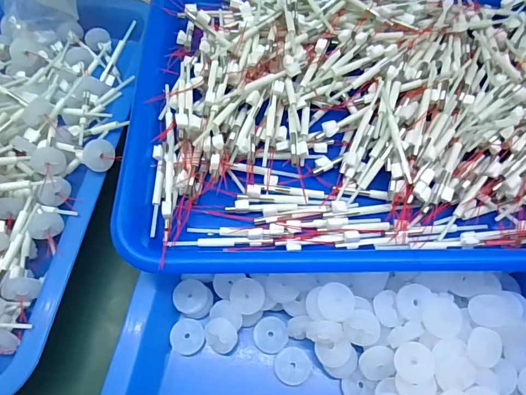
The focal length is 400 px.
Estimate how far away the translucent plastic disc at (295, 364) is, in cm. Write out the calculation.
Endpoints: (292, 346), (292, 386)
Actual size ≈ 2.4 cm
Size in pixels = 386 − 346 = 40 px
Distance from the camera = focal length × actual size / size in pixels = 400 × 2.4 / 40 = 24.0 cm
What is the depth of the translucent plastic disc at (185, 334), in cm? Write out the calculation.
Endpoints: (187, 318), (187, 356)
Actual size ≈ 2.4 cm
Size in pixels = 356 − 318 = 38 px
Distance from the camera = focal length × actual size / size in pixels = 400 × 2.4 / 38 = 25.3 cm
